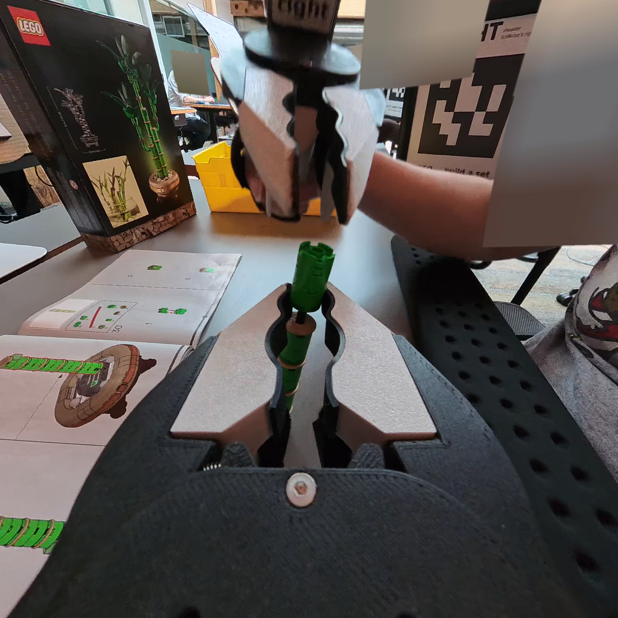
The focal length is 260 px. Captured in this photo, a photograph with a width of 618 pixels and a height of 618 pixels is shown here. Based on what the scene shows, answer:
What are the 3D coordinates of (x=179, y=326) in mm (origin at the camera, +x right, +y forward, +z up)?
(-136, 271, -19)

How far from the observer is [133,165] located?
15.18 inches

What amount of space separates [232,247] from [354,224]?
245 mm

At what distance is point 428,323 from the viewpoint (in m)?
0.265

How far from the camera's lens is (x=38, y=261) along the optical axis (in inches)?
14.62

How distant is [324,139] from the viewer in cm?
14.9

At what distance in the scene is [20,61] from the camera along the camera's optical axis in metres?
0.260

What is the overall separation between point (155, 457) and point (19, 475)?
0.641 ft

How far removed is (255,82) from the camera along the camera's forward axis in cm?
13.3

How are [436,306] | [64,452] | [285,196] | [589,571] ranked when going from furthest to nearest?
[436,306]
[64,452]
[589,571]
[285,196]

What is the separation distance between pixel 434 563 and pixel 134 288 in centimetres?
37.6

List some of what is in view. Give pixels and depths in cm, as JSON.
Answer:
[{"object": "grey printed shirt", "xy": [588, 361], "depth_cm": 22.7}, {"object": "silver hex screw", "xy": [301, 490], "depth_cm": 5.3}]

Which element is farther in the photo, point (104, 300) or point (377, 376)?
point (104, 300)

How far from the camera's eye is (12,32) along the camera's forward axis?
250 millimetres

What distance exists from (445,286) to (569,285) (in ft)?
6.655

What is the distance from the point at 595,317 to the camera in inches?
8.77

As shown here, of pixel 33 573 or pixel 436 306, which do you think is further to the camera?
pixel 436 306

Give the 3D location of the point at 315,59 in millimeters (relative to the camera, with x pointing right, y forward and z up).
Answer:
(4, 156, 150)
